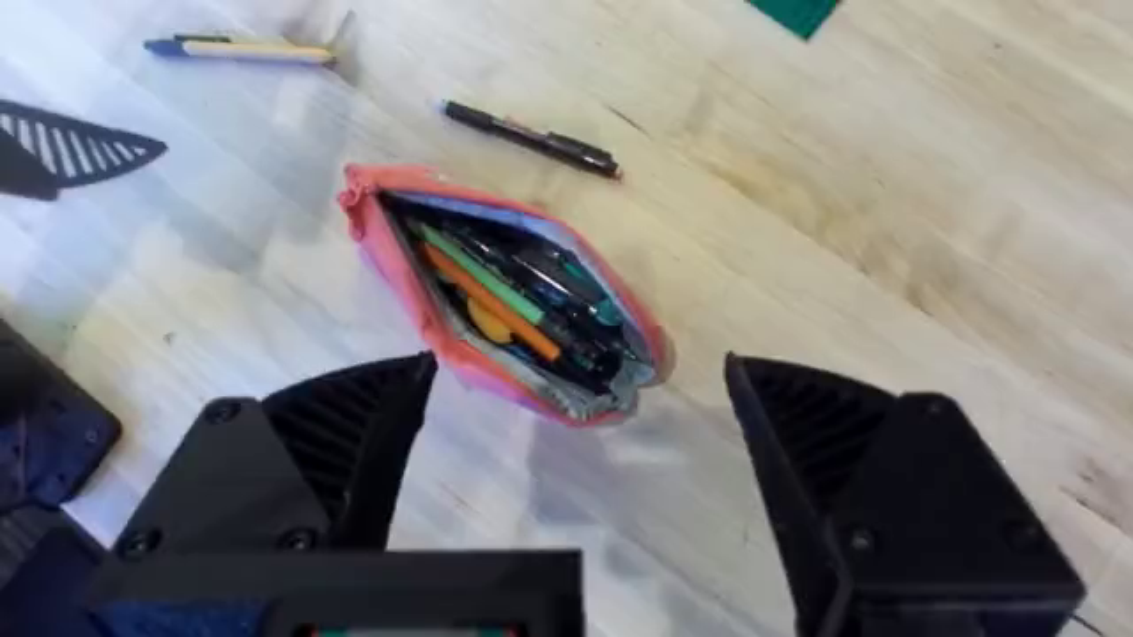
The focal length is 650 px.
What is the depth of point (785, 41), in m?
0.441
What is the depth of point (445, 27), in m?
0.467
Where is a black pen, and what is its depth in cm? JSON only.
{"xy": [533, 135], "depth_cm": 44.4}
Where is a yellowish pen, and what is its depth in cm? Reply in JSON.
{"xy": [239, 48], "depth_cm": 47.6}
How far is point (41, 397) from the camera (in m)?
0.454
